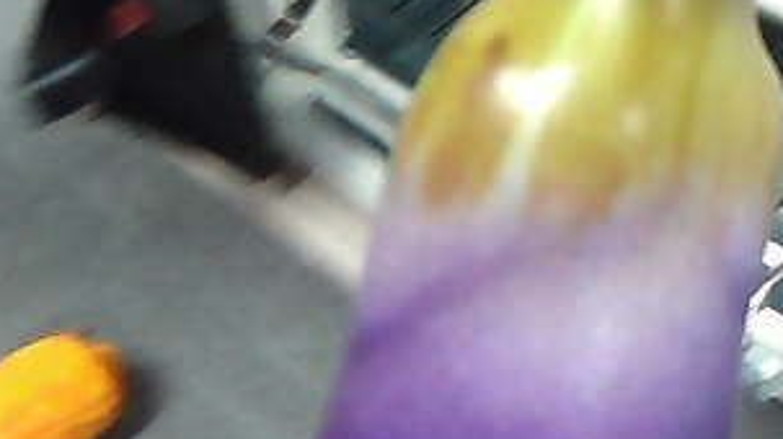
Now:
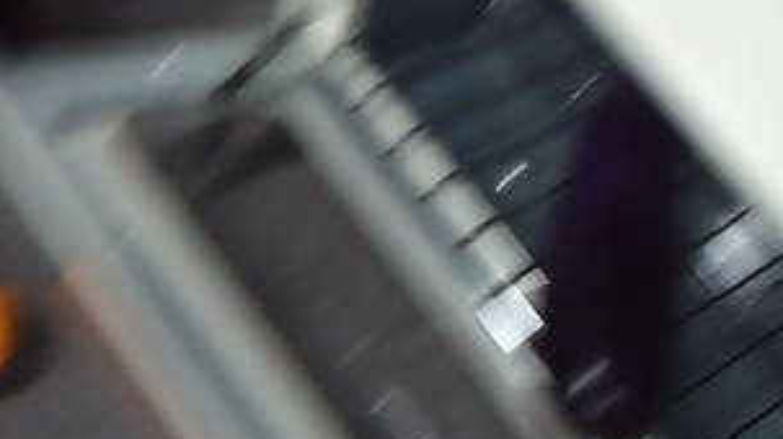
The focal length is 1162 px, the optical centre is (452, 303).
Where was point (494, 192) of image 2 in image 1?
hidden
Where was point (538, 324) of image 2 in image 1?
hidden
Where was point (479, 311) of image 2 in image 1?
hidden
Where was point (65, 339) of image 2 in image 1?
[166, 382]
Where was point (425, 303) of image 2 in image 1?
hidden
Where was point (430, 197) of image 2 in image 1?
hidden
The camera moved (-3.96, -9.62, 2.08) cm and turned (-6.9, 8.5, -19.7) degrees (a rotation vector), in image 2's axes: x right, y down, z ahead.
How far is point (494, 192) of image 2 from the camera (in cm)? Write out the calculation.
In image 1: hidden, so can't triangulate
Depth by eye ≈ 51.8 cm
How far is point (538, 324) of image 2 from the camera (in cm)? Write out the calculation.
In image 1: hidden, so can't triangulate
Depth by eye ≈ 46.9 cm
